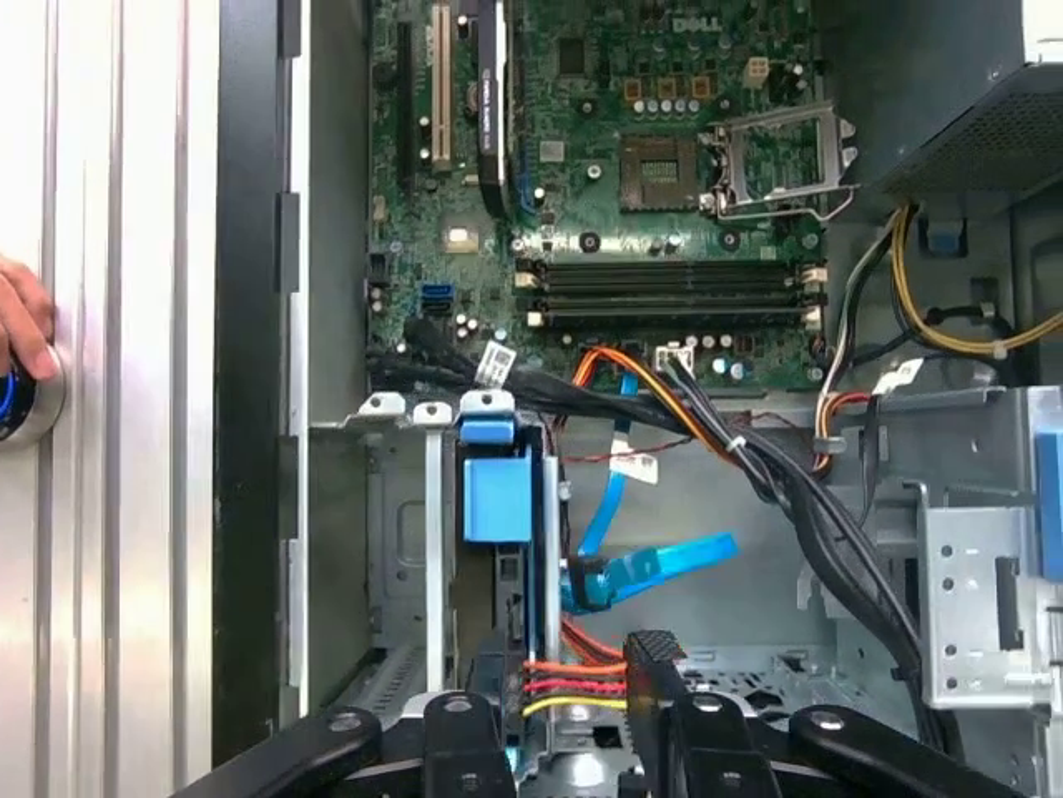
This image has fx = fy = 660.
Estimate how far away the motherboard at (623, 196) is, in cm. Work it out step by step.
Physical size ~ 21.5 cm
Opposite edges: (371, 196), (778, 196)
Apparent size = 778 - 371 = 407 px
Distance = focal length * physical size / apparent size = 660 * 21.5 / 407 = 34.9 cm
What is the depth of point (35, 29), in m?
0.394
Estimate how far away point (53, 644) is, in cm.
37.4
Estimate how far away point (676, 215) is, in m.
0.355
